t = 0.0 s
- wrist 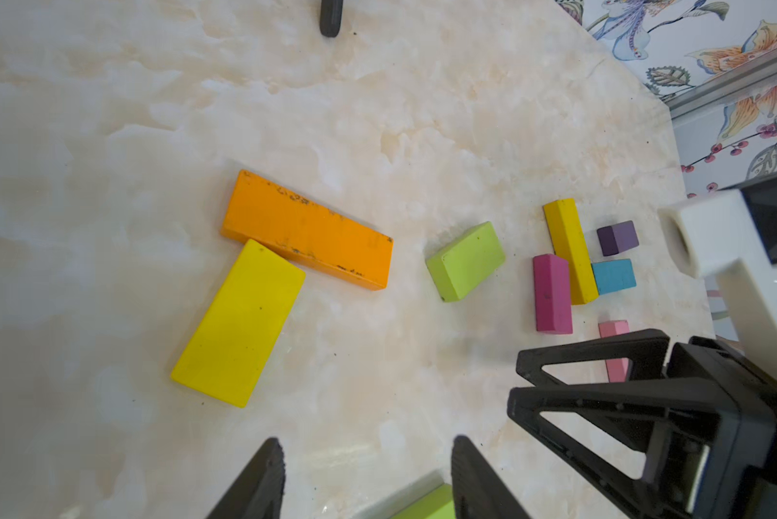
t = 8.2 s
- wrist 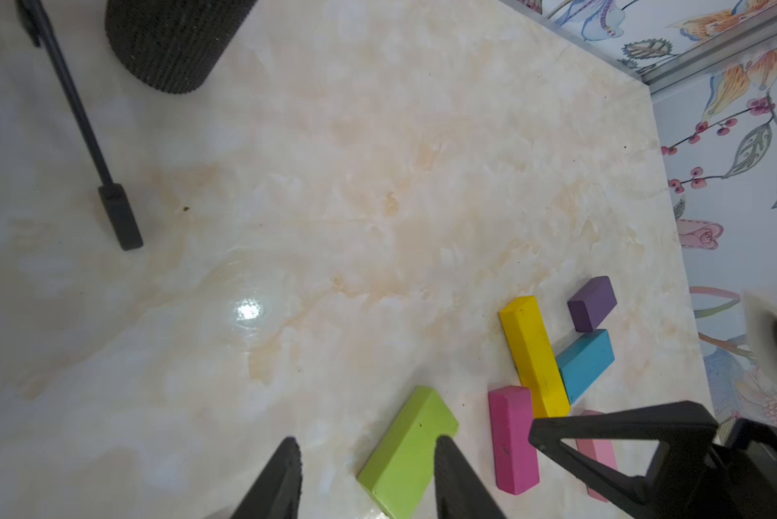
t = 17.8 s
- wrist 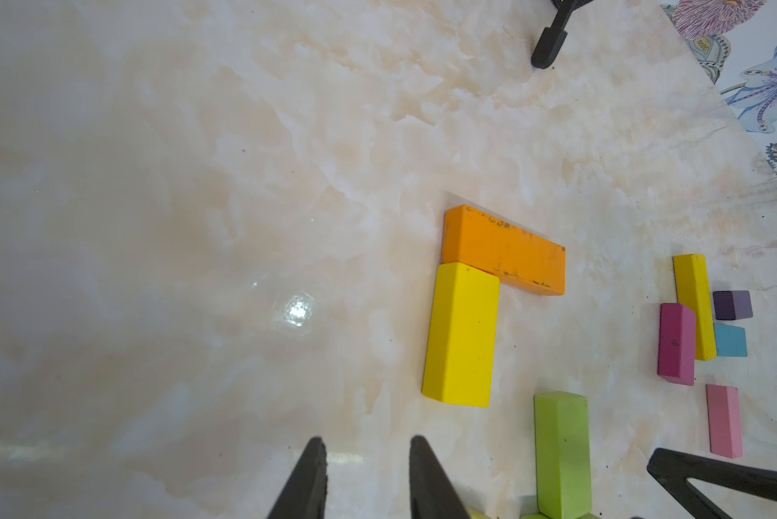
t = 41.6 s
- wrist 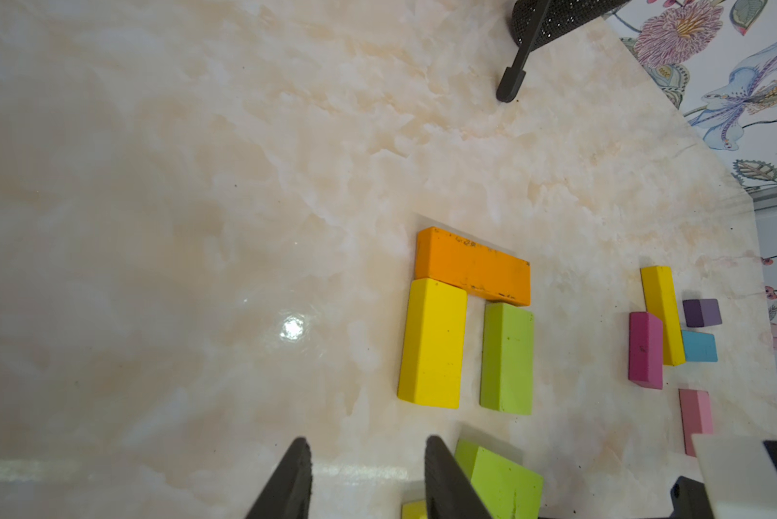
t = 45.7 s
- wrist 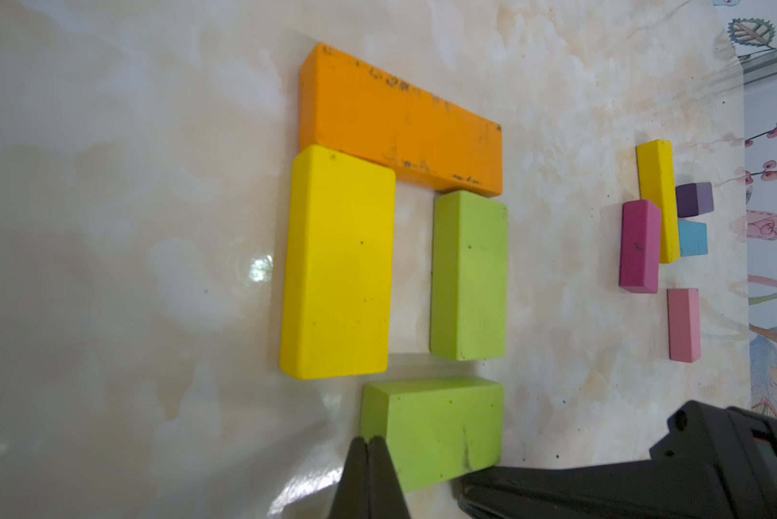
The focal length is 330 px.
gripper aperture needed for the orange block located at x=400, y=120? Approximately 30 millimeters.
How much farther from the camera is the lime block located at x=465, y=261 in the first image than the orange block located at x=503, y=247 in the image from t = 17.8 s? 43 millimeters.
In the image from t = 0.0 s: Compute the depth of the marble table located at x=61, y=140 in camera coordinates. Approximately 125 millimeters.
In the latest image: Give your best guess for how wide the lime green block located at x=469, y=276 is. Approximately 32 millimeters.
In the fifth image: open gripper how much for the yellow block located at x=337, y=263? Approximately 32 millimeters.
